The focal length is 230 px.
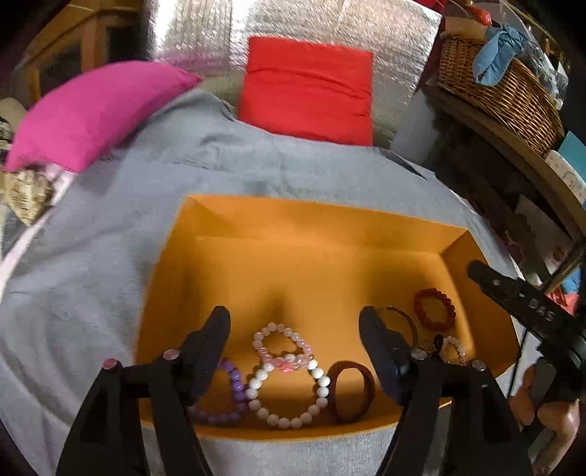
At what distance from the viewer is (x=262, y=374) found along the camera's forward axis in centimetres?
15.7

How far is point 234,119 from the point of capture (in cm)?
42.9

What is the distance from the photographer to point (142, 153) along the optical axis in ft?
0.972

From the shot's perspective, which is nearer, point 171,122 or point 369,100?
point 171,122

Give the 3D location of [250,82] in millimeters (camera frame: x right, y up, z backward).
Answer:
(-121, 481, -501)

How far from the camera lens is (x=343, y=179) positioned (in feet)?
1.240

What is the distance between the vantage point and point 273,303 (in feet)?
0.684

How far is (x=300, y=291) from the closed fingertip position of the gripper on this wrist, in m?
0.091

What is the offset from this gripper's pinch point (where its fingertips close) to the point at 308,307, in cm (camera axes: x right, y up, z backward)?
(1.5, -1.9, -8.0)

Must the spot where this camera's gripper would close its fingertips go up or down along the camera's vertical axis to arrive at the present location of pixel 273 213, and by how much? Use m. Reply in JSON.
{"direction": "up", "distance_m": 0.073}

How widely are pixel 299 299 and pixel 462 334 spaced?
0.702ft

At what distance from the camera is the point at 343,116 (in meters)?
0.541

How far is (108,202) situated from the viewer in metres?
0.253

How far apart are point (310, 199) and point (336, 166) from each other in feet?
0.462

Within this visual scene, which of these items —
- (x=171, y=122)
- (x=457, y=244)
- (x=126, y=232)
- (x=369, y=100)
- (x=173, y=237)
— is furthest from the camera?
(x=369, y=100)

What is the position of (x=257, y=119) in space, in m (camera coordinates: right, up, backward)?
(-0.092, 0.341, -0.507)

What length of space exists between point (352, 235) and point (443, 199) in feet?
1.120

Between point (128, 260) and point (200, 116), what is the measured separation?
317 millimetres

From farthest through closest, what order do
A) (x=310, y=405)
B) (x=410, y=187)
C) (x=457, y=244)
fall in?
(x=410, y=187), (x=457, y=244), (x=310, y=405)

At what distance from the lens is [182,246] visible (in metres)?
0.194

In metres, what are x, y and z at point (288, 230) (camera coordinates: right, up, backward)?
(-0.005, 0.022, -0.242)

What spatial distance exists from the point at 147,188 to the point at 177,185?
0.158ft

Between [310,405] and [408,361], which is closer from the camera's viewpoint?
[408,361]

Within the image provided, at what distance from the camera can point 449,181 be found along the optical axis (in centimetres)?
79.8

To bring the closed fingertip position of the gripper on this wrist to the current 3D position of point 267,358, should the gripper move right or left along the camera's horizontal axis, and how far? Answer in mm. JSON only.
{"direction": "left", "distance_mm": 20}

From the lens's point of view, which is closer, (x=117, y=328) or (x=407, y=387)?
(x=407, y=387)

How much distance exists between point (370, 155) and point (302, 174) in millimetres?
250
